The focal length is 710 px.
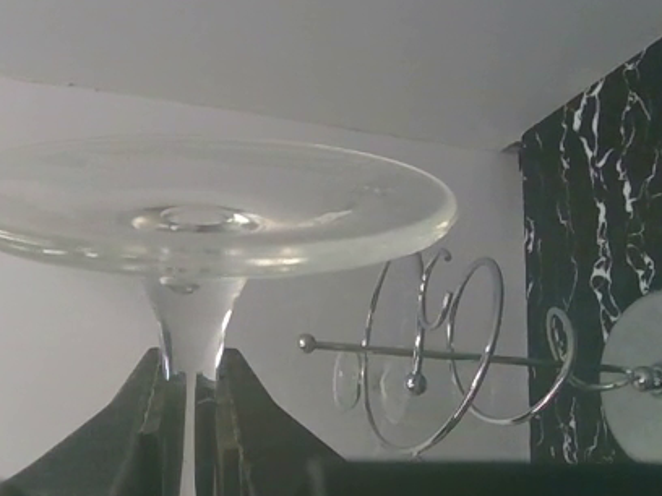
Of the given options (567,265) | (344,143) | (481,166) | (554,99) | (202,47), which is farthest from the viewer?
(481,166)

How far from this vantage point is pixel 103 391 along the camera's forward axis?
681mm

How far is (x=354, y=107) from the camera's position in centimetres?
79.9

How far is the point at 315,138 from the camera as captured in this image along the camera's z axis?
0.829 meters

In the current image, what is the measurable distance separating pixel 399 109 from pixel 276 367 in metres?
0.313

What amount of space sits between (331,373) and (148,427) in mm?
680

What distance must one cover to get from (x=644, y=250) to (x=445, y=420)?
278mm

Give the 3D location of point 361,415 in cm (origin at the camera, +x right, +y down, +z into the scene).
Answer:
(2.9, 18.0, 76.5)

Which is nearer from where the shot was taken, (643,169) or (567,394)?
(643,169)

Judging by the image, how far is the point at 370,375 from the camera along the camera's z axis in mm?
780

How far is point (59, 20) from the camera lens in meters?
0.639

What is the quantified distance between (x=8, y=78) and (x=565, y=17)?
0.551 m

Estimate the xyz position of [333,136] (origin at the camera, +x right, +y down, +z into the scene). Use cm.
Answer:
(-0.1, -12.8, 83.7)

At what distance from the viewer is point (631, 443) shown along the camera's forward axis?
0.596 m

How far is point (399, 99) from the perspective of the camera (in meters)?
0.784

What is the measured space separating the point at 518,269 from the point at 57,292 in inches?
19.54

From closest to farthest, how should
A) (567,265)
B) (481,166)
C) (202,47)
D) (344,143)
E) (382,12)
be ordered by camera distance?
(382,12), (202,47), (567,265), (344,143), (481,166)

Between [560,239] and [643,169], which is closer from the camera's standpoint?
[643,169]

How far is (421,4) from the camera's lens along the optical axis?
24.91 inches

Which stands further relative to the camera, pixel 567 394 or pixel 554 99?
pixel 554 99

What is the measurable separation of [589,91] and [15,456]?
0.663 m

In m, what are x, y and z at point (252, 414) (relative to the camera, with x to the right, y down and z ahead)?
(-0.012, 0.024, 0.101)

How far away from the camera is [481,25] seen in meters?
0.659
